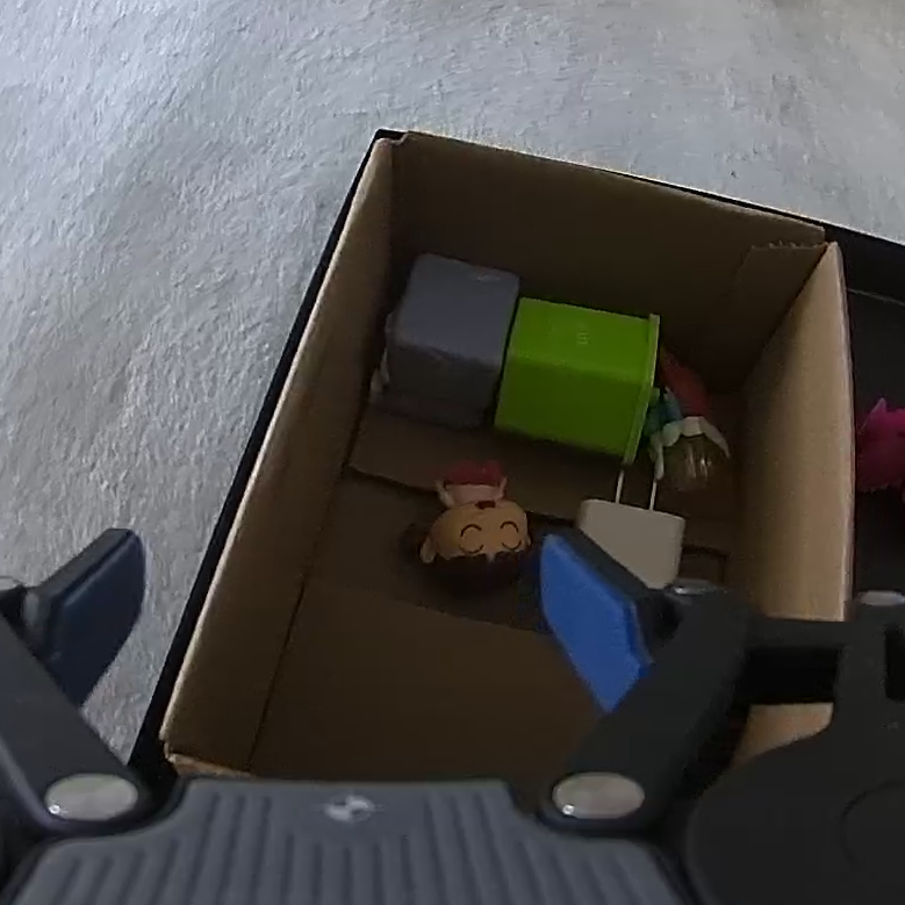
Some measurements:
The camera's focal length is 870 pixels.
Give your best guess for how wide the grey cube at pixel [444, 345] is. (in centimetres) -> 3.8
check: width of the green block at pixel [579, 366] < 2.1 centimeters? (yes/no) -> no
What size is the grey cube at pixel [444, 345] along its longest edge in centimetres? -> 5.4
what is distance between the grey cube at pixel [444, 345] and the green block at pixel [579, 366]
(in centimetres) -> 4.3
